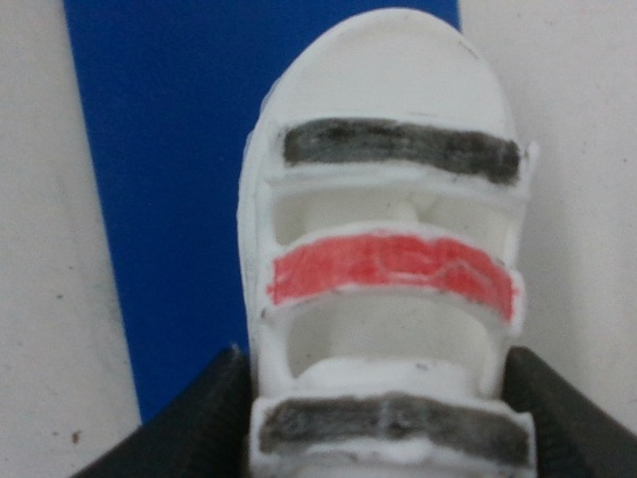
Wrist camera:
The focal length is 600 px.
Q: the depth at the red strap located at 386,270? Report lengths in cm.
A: Roughly 9.0 cm
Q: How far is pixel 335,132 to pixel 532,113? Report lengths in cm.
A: Roughly 10.0 cm
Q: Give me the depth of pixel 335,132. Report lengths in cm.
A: Roughly 9.6 cm
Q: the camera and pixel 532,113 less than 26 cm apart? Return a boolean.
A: True
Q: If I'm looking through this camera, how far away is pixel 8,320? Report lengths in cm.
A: Roughly 14.1 cm
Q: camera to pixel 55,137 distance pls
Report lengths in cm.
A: Roughly 14.1 cm
